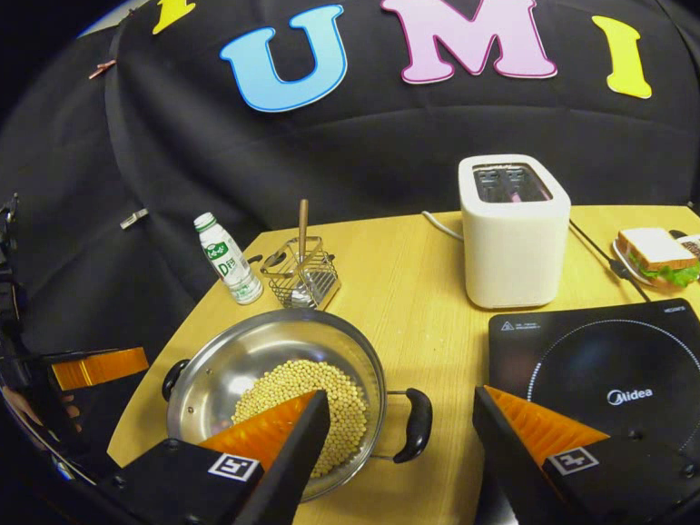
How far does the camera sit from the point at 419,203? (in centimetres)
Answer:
73.1 cm
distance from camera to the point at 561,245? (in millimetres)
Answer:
254 mm
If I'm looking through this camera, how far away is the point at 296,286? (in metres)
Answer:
0.427 m
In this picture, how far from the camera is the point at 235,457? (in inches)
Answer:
2.9 in
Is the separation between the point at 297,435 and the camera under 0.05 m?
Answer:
Nope
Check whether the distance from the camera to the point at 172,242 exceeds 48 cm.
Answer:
Yep
